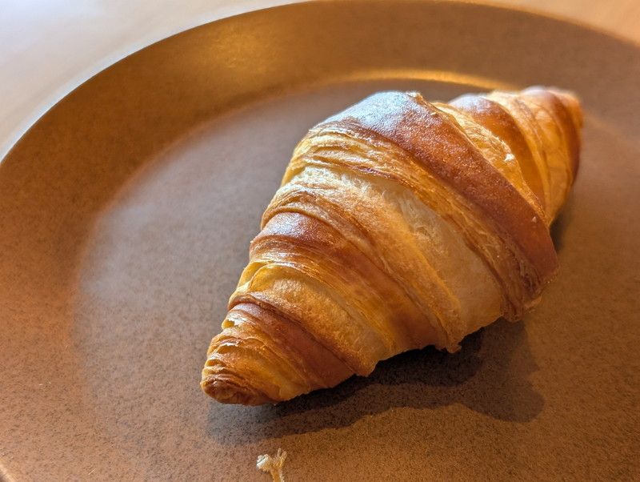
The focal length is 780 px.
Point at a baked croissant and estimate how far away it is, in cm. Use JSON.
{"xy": [396, 238], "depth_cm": 20.5}
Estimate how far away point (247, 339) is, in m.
0.21
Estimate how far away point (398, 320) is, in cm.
21.3
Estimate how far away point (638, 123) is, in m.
0.29
